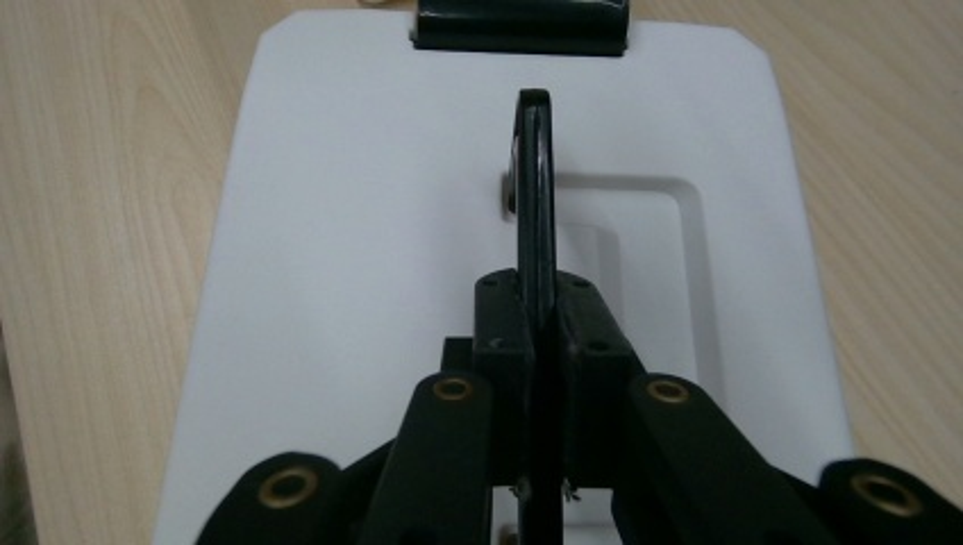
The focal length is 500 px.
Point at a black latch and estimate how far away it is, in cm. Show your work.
Position in the image: (557, 28)
Edge pixels: (416, 28), (625, 28)
Size in pixels = 625 − 416 = 209 px
Real size ≈ 6.3 cm
Distance from the camera = focal length × real size / size in pixels = 500 × 6.3 / 209 = 15.1 cm
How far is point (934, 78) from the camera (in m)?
0.22
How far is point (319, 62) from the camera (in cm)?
15.5
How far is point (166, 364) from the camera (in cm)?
17.2
